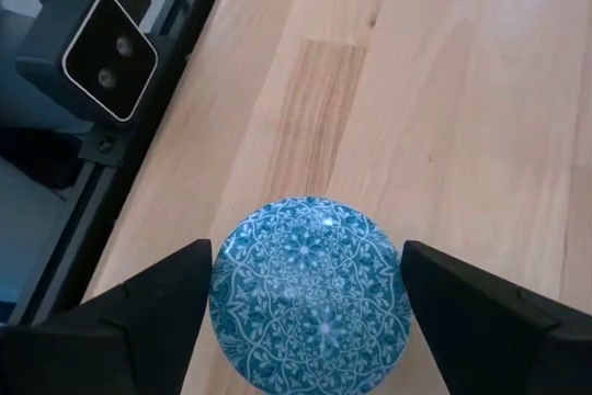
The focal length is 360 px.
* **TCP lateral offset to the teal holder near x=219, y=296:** 2.7 centimeters left
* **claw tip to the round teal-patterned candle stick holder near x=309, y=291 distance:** 1.2 centimeters
